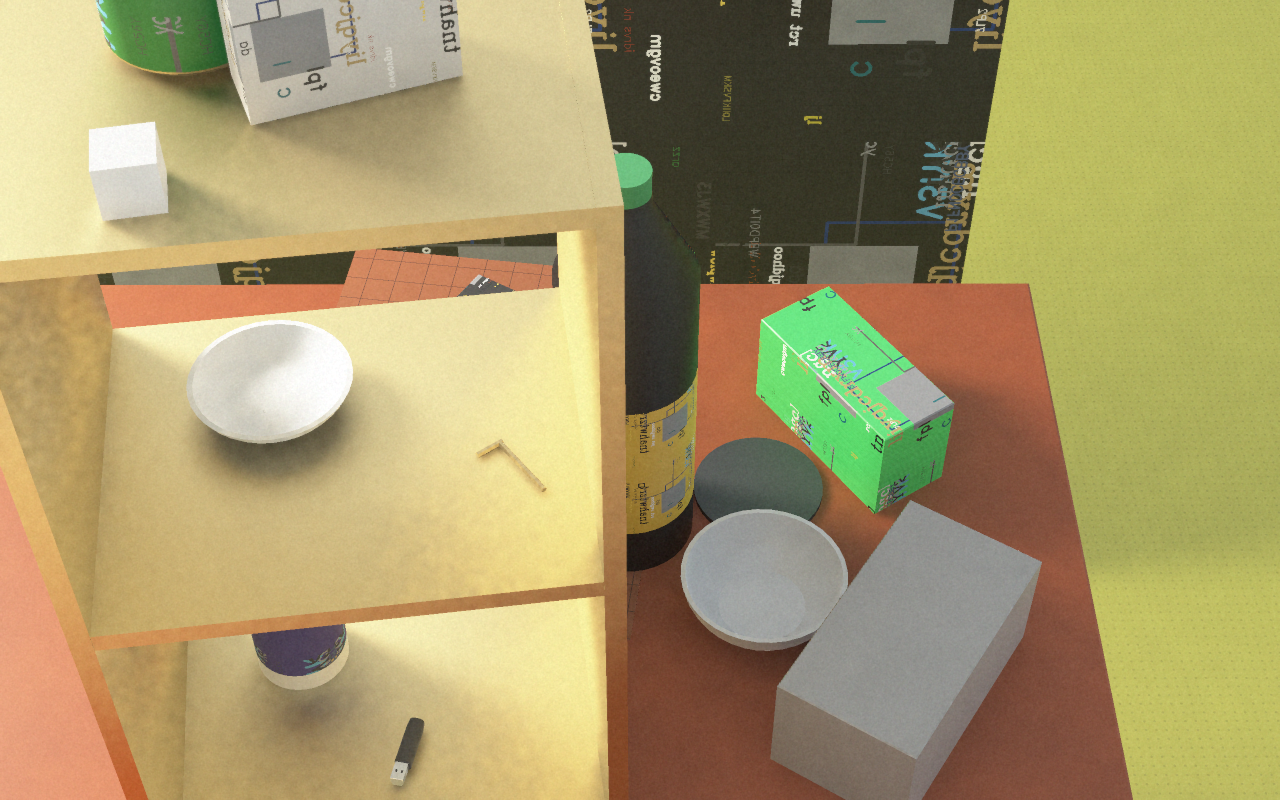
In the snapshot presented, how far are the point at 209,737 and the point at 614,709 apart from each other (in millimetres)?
291

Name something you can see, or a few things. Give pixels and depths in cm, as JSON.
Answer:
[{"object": "box", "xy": [903, 659], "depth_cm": 112.8}, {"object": "bowl", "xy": [269, 381], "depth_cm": 103.1}]

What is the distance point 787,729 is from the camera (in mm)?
1141

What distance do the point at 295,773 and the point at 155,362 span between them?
0.275 m

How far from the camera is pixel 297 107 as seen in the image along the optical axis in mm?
799

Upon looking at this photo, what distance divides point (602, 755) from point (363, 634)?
0.196 m

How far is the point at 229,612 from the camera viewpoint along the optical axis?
932mm

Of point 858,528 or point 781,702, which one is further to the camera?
point 858,528

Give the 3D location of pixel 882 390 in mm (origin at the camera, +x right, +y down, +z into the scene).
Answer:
(162, -6, 1279)

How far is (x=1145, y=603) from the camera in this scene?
7.133ft

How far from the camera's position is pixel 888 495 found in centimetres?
130.0

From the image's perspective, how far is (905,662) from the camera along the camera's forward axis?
1.127m

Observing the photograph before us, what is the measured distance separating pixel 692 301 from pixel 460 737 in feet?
0.996

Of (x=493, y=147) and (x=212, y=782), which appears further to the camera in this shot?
(x=212, y=782)

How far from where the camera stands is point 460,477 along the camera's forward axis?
99.0 cm

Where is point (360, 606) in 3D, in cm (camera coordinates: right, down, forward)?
(-13.6, 10.1, 93.4)

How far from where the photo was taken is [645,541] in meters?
1.250

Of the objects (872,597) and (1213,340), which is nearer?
(872,597)
